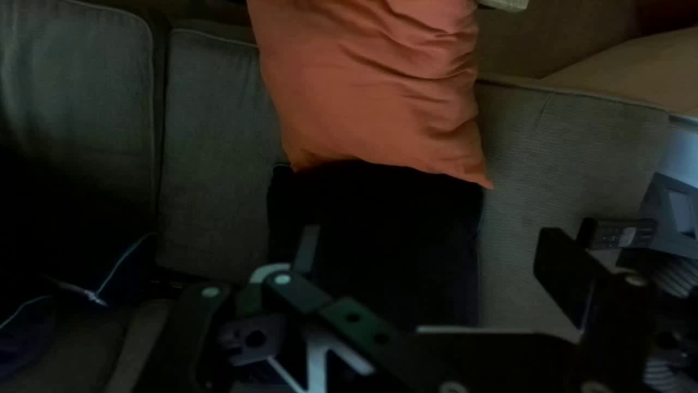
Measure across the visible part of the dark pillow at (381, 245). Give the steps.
Actual size ≈ 38.8 cm
Edge pixels: (268, 240), (477, 250)
Size in the image = √((477 - 268)² + (250 - 240)²) = 209 px
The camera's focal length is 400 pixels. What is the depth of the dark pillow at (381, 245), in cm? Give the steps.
Distance from the camera = focal length × actual size / size in the image = 400 × 38.8 / 209 = 74.3 cm
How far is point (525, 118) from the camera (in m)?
0.65
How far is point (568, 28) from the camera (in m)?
1.23
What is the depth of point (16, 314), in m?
0.63
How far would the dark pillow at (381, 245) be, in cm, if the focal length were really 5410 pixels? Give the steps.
Distance from the camera = focal length × actual size / size in the image = 5410 × 38.8 / 209 = 1004.3 cm
